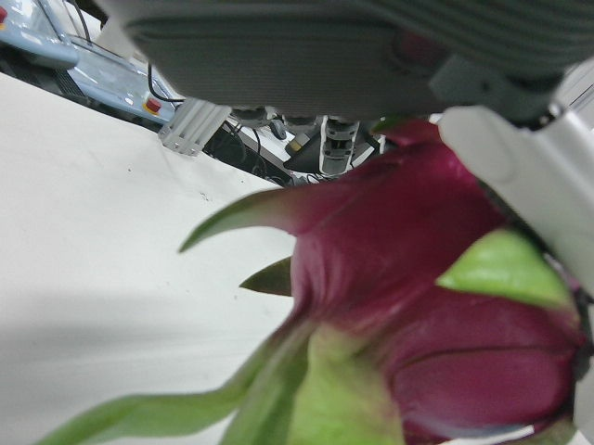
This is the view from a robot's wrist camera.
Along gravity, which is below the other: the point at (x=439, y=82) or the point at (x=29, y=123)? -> The point at (x=29, y=123) is lower.
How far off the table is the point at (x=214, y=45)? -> It's 25.8 cm up.
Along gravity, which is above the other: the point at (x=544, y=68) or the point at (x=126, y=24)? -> It's the point at (x=544, y=68).
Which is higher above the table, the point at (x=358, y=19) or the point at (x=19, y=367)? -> It's the point at (x=358, y=19).
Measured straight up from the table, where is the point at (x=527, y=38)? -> Its height is 29.2 cm.
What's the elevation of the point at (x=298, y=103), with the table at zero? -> Its height is 26.0 cm.
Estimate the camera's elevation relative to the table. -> The camera is at 27.2 cm.
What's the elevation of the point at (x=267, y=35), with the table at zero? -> It's 26.6 cm up.
